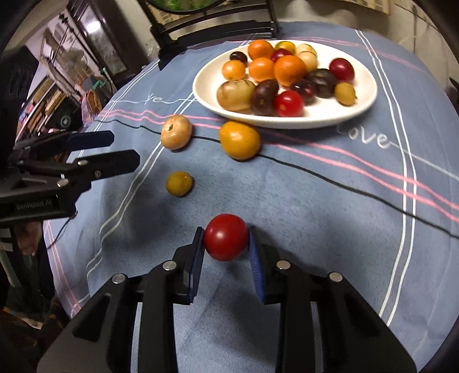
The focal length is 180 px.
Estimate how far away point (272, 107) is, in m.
0.156
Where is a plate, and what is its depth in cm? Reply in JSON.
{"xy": [208, 79], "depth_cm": 23.4}
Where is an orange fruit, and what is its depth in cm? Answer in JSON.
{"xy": [258, 48], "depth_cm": 21.8}
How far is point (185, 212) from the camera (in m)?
0.173
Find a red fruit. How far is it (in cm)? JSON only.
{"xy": [227, 232], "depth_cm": 10.4}
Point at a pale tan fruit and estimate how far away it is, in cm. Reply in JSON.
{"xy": [177, 128], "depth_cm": 19.8}
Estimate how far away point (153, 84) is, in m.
0.364
